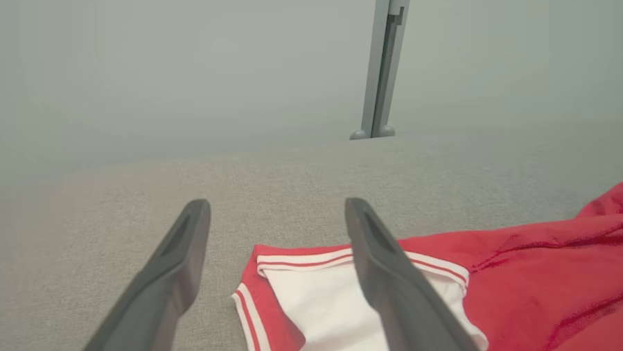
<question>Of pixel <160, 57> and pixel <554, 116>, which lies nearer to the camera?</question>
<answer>pixel <160, 57></answer>
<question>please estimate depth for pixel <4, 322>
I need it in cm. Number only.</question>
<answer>22.9</answer>
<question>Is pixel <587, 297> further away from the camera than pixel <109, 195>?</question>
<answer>No</answer>
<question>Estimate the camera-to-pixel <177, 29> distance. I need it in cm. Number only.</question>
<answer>61.0</answer>
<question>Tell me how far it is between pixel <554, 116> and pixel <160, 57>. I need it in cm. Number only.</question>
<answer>100.7</answer>
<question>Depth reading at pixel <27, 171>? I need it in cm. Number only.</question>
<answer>65.1</answer>
